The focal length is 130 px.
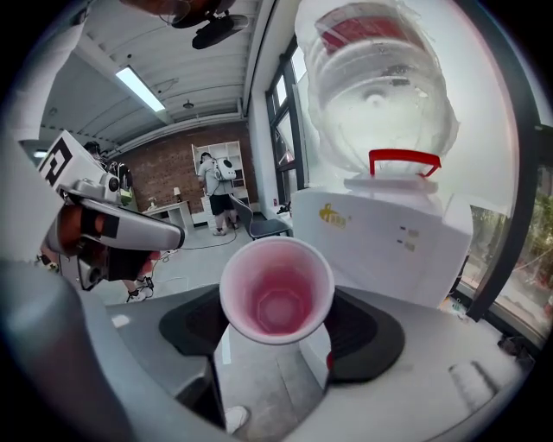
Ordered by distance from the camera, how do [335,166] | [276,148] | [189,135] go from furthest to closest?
[189,135], [276,148], [335,166]

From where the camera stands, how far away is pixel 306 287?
0.095 meters

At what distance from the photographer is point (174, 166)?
2.616 metres

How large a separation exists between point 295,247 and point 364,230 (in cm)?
9.0

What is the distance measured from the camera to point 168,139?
2.387 metres

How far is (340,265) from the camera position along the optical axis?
0.176 metres

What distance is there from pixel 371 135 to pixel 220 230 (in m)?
2.548

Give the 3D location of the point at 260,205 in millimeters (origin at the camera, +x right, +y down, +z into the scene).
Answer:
(-370, -367, 3146)

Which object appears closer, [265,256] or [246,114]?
[265,256]

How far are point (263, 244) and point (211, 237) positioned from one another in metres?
2.532

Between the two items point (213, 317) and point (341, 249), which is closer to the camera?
point (213, 317)

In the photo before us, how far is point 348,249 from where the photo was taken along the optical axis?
0.154 metres

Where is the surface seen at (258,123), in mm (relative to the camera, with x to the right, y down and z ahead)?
(-304, -1750, 2023)

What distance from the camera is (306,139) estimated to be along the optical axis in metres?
1.332

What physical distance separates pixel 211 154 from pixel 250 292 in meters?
3.335

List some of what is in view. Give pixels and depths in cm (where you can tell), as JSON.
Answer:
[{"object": "water dispenser", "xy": [390, 246]}, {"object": "illegible yellow logo", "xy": [333, 216], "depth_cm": 17.0}]

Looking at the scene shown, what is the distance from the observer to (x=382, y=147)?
13.5cm

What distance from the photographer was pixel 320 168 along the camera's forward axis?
122.2cm
